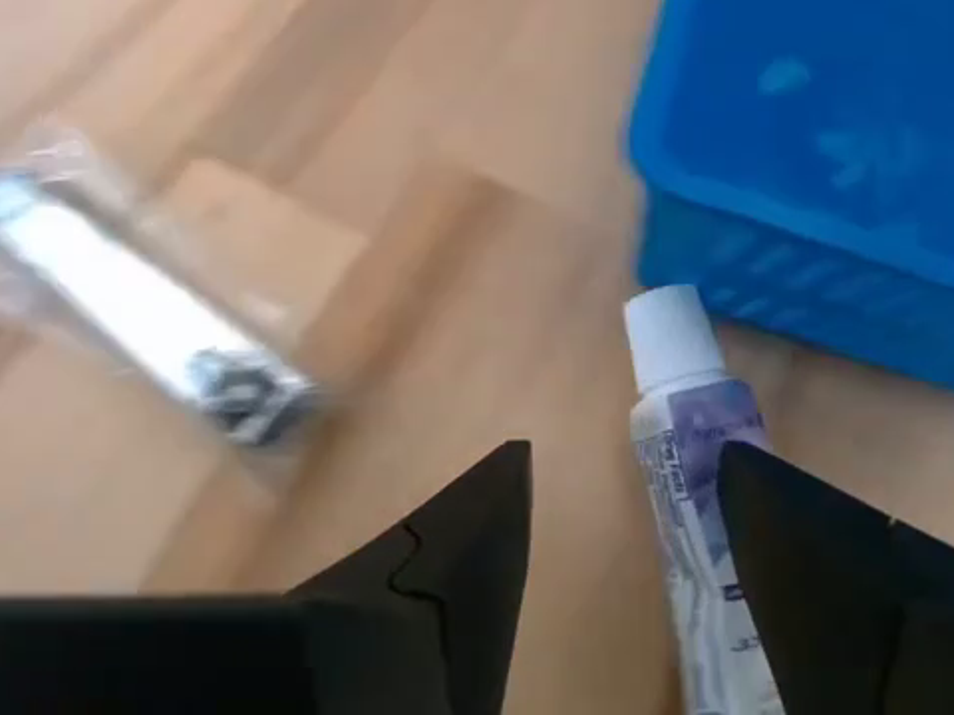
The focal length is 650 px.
Input: Is the blue basket at (x=917, y=159) less than 0.046 m from the gripper's fingertips? Yes or no?
Output: No
Input: So if I just push forward from here, do I pass within 0.04 m of the silver nail clipper at (x=197, y=354)? Yes or no?
Output: No
Input: How far do you have to raise or lower the gripper, in its own frame, to point straight at the small white tube at (x=696, y=414)? Roughly is fine.
Output: 0.01 m up
